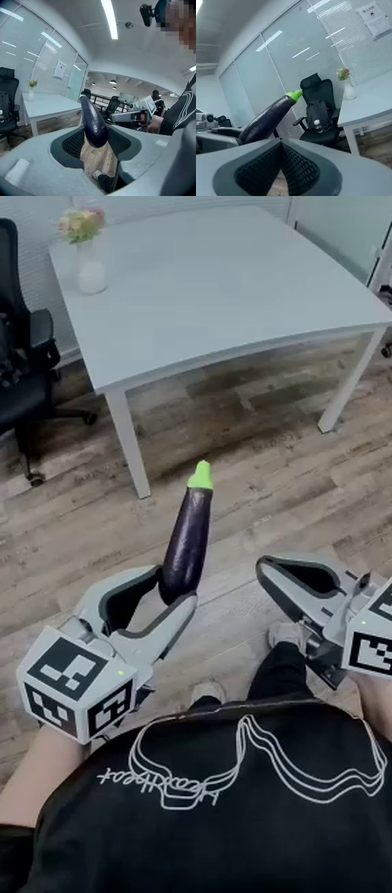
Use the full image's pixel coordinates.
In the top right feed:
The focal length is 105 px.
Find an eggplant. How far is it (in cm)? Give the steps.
Location: (269, 114)
Opposite edges: (261, 113), (275, 129)
Size in the image = sqrt((275 - 261)**2 + (129 - 113)**2) = 21 px
Real size ~ 3.6 cm
Distance = focal length * real size / size in the image = 105 * 3.6 / 21 = 18.0 cm
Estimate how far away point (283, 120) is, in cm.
212.6
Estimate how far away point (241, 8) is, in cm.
224.6
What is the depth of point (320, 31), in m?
1.482
